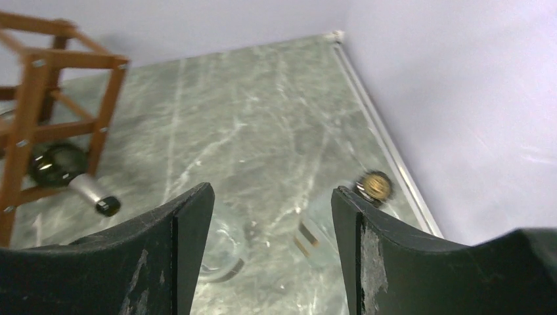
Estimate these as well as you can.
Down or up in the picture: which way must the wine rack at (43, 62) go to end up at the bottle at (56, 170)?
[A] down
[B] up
[A]
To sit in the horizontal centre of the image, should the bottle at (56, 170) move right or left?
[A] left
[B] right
[B]
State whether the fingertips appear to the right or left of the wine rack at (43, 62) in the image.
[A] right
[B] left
[A]
